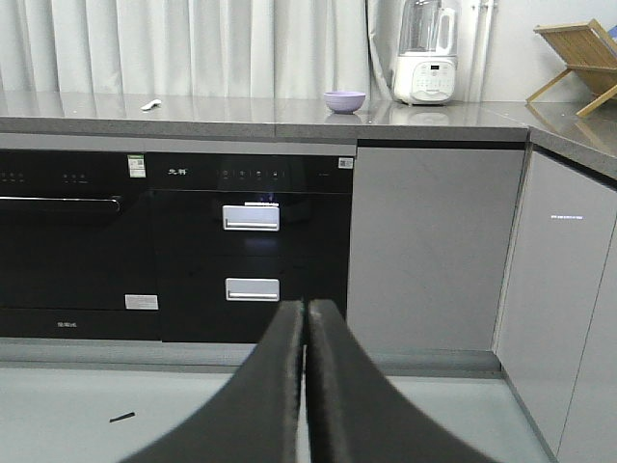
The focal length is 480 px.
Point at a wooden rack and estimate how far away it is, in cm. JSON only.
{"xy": [578, 53], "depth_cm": 159.5}
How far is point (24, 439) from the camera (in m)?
1.311
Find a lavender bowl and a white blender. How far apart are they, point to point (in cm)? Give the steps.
Lavender bowl: at (344, 101), depth ≈ 145.0 cm
White blender: at (424, 53), depth ≈ 165.6 cm
Difference across the image ≈ 36.2 cm
Depth difference = 165.6 − 145.0 = 20.6 cm
Straight-line distance = √(difference across the image² + depth difference²) = √(36.2² + 20.6²) = 41.7 cm
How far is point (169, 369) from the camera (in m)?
1.594
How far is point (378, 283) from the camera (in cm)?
147.3
